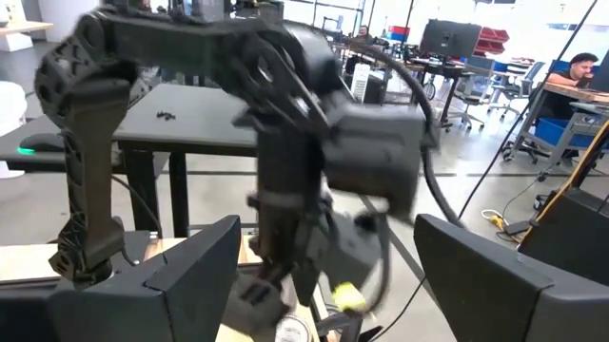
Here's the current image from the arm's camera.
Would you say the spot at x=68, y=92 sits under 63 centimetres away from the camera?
Yes.

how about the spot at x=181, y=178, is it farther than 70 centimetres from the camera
Yes.

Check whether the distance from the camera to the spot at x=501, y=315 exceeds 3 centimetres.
Yes.

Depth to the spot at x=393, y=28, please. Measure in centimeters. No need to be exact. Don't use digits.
Four hundred sixty-six centimetres.

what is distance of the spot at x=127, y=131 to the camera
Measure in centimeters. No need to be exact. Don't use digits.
Eighty-five centimetres.

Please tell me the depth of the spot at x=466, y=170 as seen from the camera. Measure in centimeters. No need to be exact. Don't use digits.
Three hundred fifty centimetres.

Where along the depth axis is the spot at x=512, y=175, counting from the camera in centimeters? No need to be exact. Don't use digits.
Three hundred fifty-three centimetres.

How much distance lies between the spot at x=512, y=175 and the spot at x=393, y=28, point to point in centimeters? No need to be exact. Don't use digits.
Two hundred seventy centimetres.

